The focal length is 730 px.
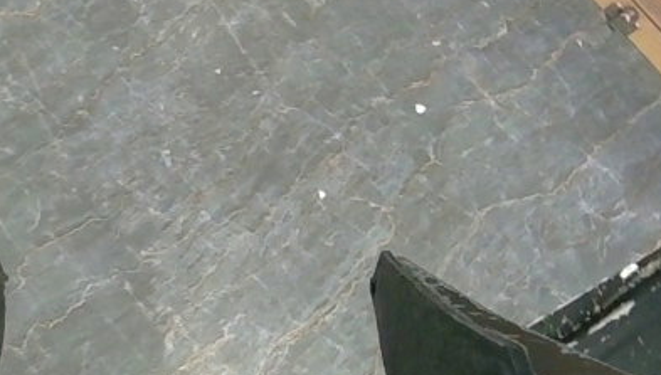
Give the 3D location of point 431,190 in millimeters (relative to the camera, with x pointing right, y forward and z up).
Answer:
(60, 471, -2)

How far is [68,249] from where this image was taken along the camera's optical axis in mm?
363

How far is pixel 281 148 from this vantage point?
1.432 feet

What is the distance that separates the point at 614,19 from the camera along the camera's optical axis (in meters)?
0.589

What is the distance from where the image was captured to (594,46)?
0.577 metres

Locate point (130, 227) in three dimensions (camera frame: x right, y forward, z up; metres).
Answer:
(-0.108, 0.381, -0.022)

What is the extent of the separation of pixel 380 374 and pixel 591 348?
145 millimetres

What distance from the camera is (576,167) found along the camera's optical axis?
1.728 feet

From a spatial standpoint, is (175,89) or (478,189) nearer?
(175,89)

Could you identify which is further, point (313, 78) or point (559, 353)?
point (313, 78)

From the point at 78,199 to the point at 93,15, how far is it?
115 millimetres

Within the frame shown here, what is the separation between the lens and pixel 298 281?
412 millimetres

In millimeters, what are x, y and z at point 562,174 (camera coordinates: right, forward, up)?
(151, 520, 9)

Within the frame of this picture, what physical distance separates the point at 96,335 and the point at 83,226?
58mm

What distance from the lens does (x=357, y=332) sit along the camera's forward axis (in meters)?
0.417

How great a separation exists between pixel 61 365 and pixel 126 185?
0.335 feet

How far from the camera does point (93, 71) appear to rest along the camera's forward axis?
1.317 ft

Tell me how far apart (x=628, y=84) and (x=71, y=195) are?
414 millimetres

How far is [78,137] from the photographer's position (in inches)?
15.16

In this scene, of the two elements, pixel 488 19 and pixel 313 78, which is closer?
pixel 313 78

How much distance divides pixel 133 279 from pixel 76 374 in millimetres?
56

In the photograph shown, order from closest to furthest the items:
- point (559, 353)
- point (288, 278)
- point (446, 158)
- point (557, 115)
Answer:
point (559, 353), point (288, 278), point (446, 158), point (557, 115)

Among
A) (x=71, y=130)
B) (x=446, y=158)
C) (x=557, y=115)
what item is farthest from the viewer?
(x=557, y=115)
